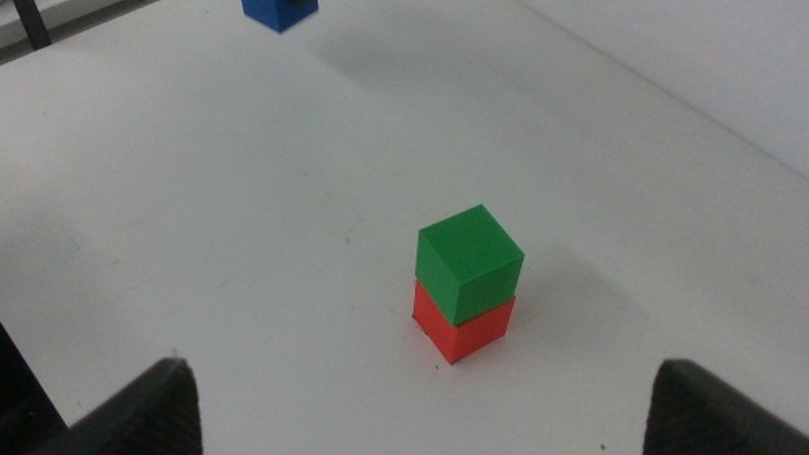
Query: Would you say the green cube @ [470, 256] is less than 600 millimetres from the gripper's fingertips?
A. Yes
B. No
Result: A.
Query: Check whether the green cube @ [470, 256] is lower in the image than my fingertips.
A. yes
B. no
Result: B.
